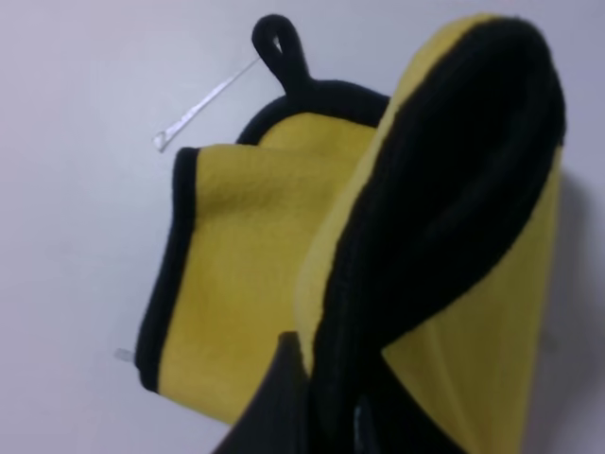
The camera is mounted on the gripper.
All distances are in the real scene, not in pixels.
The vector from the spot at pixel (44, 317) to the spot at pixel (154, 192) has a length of 7.2 cm.
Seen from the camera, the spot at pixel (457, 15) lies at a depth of 25.0 cm.
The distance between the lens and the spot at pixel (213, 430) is 23.8 cm.
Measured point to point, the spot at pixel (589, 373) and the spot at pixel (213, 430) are 14.9 cm apart.
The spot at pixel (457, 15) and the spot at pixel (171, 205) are 14.8 cm apart.
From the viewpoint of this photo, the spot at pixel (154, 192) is 25.5 cm away.
